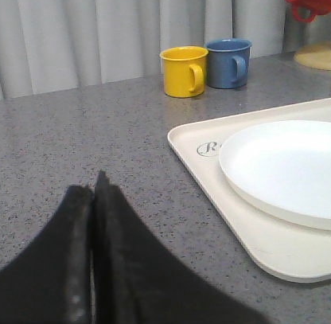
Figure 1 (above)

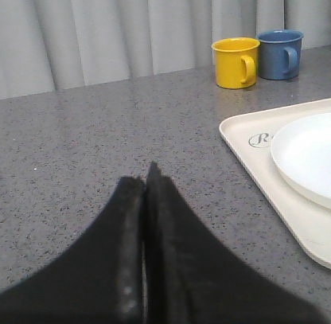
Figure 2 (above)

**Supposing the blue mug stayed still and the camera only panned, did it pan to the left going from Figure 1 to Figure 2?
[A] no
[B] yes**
B

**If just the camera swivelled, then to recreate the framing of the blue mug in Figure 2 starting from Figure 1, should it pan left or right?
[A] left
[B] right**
A

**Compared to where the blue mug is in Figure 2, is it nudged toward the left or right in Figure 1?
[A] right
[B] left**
B

